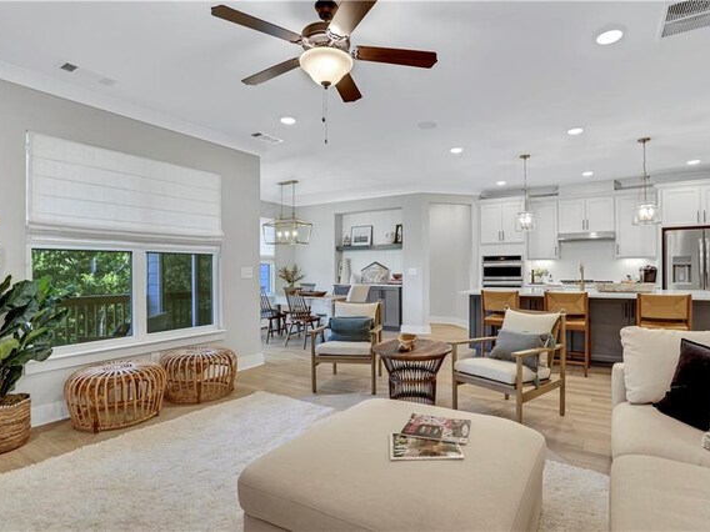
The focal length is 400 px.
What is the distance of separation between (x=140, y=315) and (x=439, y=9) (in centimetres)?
374

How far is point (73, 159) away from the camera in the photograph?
3.60 metres

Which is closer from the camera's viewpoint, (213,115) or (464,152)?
(213,115)

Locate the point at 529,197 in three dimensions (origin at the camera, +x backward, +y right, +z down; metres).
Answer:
(-7.51, 3.30, -1.29)

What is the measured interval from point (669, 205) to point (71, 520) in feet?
26.3

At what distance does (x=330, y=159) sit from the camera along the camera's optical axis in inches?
233

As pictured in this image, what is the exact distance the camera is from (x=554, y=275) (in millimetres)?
7524

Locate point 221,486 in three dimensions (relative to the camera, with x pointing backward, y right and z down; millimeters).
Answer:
(-2320, -749, 1247)

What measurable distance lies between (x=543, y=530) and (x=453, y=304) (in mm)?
6703

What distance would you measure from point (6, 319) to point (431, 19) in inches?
140

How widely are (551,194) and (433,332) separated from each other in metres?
3.40

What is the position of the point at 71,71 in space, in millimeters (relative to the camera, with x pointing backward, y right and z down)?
(-3315, -2246, -1547)

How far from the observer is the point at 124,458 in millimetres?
2664

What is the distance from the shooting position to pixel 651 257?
653cm

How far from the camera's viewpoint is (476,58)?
2.94 meters

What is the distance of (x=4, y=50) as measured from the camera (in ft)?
9.87

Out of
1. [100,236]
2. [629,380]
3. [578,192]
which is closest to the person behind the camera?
[629,380]

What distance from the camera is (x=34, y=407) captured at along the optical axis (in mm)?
3320

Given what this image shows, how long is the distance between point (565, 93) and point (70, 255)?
463 cm

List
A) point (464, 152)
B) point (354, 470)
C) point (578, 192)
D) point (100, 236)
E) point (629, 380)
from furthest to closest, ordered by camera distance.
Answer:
point (578, 192), point (464, 152), point (100, 236), point (629, 380), point (354, 470)

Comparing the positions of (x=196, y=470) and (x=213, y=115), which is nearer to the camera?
(x=196, y=470)

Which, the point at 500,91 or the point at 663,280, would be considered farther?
the point at 663,280

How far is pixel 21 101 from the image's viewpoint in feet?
10.9
